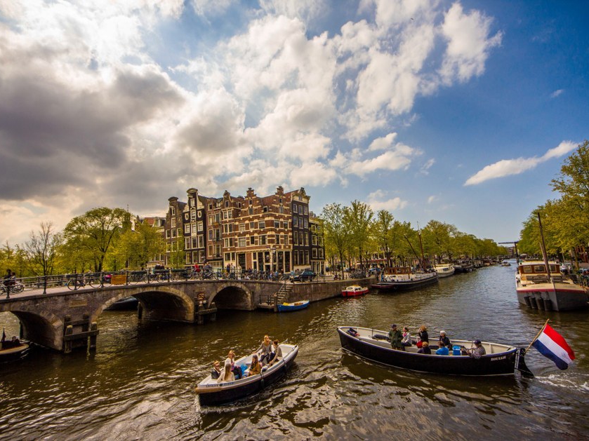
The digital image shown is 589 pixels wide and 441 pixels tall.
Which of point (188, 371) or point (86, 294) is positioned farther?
point (86, 294)

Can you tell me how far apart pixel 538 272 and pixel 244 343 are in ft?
111

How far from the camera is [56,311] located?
19.0 m

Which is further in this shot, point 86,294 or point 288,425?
point 86,294

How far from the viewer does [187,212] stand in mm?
61315

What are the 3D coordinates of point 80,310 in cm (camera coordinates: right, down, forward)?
(-1526, 643, 2013)

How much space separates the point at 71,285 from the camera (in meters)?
21.1

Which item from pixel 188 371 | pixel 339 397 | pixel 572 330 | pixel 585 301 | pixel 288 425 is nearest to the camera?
pixel 288 425

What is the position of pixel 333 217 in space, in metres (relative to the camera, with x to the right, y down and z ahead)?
(7.64, -0.47, 55.69)

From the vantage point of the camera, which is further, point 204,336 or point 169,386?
point 204,336

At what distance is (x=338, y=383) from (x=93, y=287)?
62.2 feet

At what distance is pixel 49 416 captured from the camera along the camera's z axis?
11.5 meters

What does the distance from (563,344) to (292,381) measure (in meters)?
11.7

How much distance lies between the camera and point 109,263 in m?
52.8

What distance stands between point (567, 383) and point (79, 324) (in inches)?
1099

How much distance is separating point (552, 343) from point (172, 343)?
22.9m

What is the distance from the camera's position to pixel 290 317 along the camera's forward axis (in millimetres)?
29561

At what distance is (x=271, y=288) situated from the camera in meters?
37.2

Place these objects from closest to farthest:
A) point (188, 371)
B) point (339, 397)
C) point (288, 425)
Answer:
point (288, 425), point (339, 397), point (188, 371)

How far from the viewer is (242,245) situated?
53.4 meters

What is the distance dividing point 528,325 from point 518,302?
11.8 meters

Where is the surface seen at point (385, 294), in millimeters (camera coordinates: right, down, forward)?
(14482, 11789, 45384)

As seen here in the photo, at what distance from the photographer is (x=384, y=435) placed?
9733 mm
